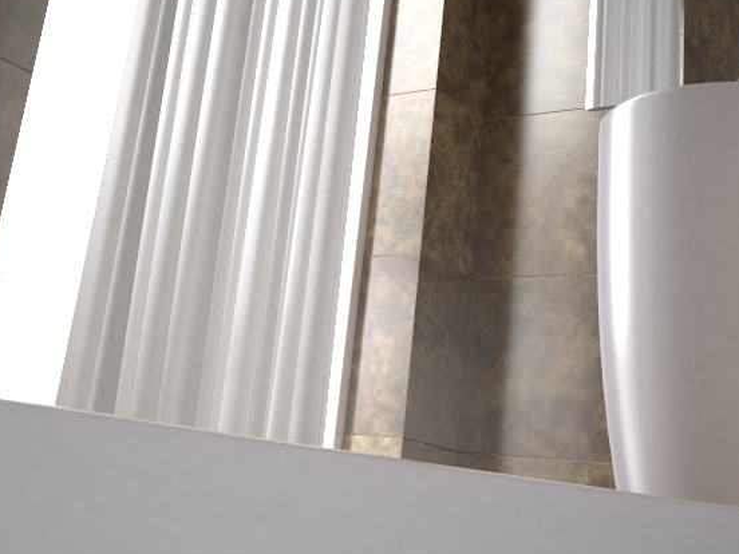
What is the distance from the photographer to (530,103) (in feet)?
8.25

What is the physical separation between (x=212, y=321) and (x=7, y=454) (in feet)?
4.40

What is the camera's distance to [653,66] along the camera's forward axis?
2.36 m

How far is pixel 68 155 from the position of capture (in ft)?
9.20

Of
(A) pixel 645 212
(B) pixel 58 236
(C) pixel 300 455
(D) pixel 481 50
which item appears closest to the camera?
(C) pixel 300 455

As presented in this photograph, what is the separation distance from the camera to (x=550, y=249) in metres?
2.41

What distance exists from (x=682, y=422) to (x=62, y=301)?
151 cm

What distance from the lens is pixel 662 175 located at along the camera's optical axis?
1.82 meters

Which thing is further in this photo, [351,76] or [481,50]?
[481,50]

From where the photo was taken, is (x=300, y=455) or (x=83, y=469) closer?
(x=83, y=469)

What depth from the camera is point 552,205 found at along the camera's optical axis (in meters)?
2.43

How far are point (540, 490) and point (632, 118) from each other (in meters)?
1.47

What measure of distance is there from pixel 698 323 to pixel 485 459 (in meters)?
0.75

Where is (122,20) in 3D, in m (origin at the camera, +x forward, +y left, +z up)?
(2.84, 0.62, 0.65)

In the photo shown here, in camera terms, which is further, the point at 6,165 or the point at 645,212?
the point at 645,212

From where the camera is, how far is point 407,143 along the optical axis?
2.43 meters

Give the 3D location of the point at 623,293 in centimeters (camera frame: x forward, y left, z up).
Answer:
(186, -40, -2)

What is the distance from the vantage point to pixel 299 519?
1.51 feet

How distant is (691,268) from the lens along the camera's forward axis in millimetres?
1766

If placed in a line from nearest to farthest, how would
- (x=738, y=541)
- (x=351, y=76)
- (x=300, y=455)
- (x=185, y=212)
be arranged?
(x=300, y=455) → (x=738, y=541) → (x=185, y=212) → (x=351, y=76)

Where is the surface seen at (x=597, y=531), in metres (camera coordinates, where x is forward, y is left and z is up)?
(0.50, -0.09, -0.10)

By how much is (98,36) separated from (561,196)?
4.11ft

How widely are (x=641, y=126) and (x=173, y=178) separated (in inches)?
29.7
